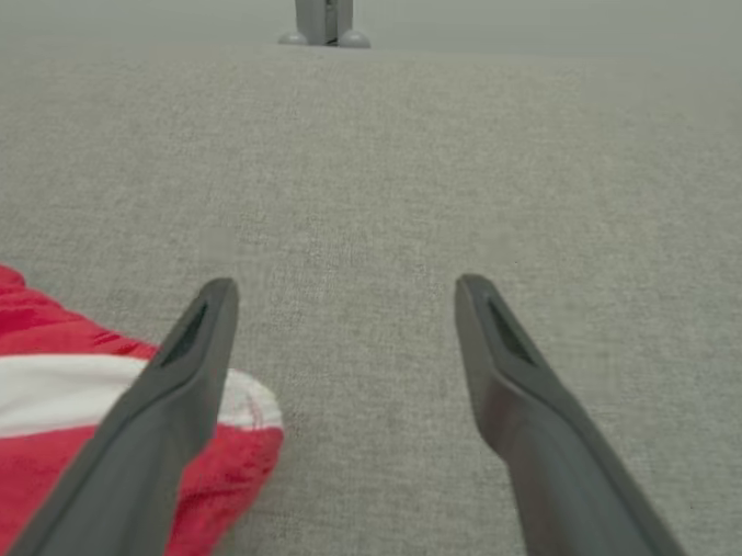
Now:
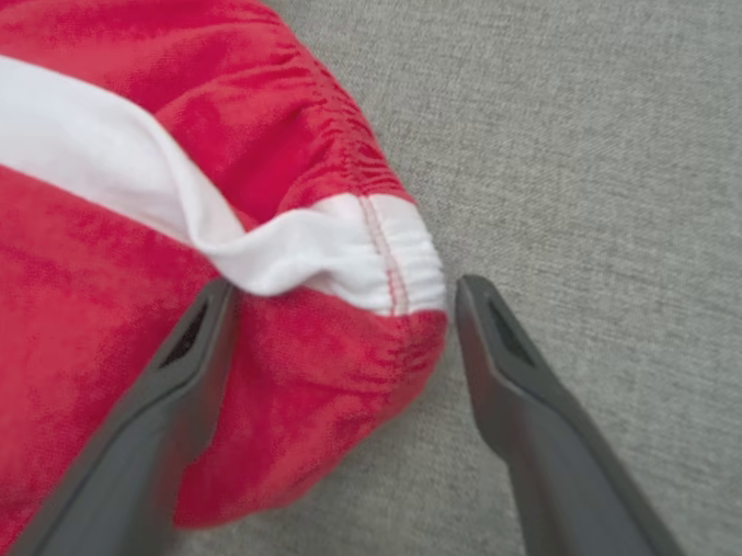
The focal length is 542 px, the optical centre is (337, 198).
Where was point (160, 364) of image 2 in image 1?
on the gripper
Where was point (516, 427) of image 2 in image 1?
on the gripper
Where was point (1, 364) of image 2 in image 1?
out of view
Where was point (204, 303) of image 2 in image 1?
moved
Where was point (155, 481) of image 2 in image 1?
on the gripper
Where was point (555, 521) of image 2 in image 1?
on the gripper
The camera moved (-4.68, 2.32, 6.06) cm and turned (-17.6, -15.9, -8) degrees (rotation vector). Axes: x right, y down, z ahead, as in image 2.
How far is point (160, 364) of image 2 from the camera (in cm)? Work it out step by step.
Match in image 1: it moves with the camera, so can't triangulate
Estimated depth ≈ 8.0 cm
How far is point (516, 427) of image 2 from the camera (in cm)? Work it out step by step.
Match in image 1: it moves with the camera, so can't triangulate
Estimated depth ≈ 7.4 cm
